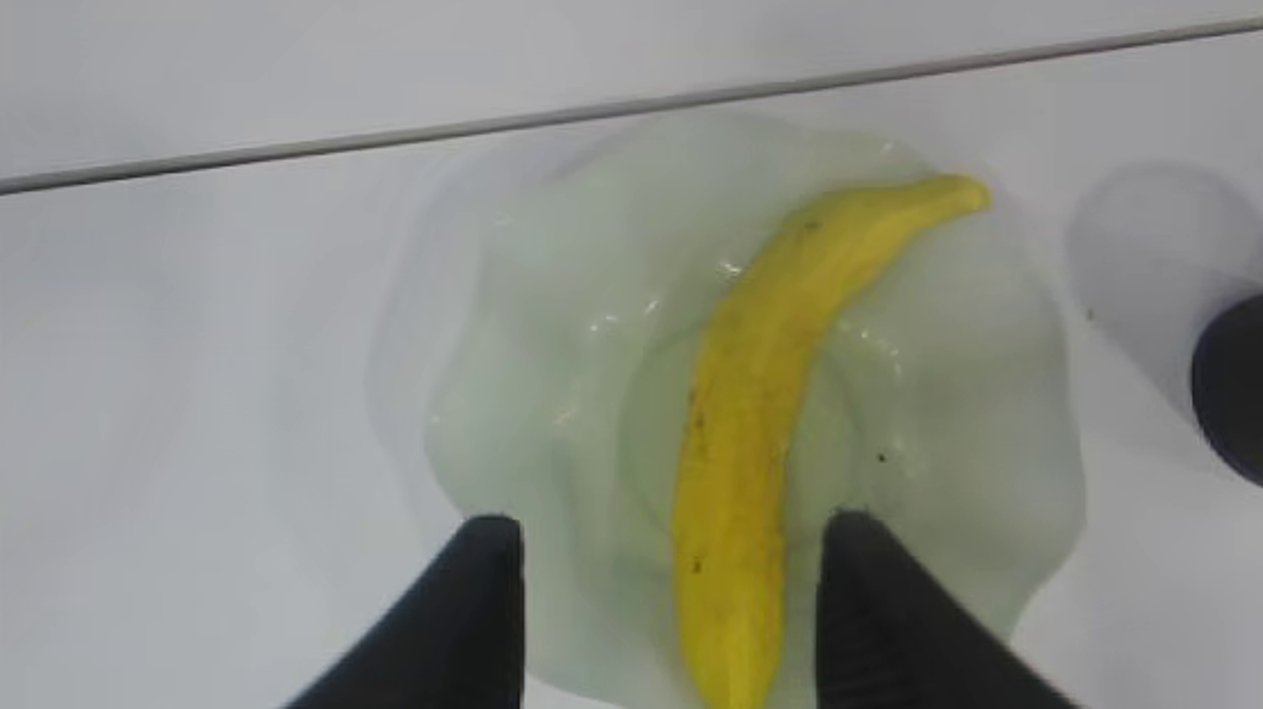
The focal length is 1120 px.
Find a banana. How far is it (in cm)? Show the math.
Location: (835, 245)
Edges: (680, 638), (883, 187)
Size in pixels = sqrt((883 - 680)^2 + (638 - 187)^2) = 495 px
Physical size ≈ 16.8 cm
Distance = focal length * physical size / size in pixels = 1120 * 16.8 / 495 = 38.0 cm
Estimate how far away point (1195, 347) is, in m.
0.445
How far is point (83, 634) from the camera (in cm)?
39.8
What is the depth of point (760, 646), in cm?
35.7
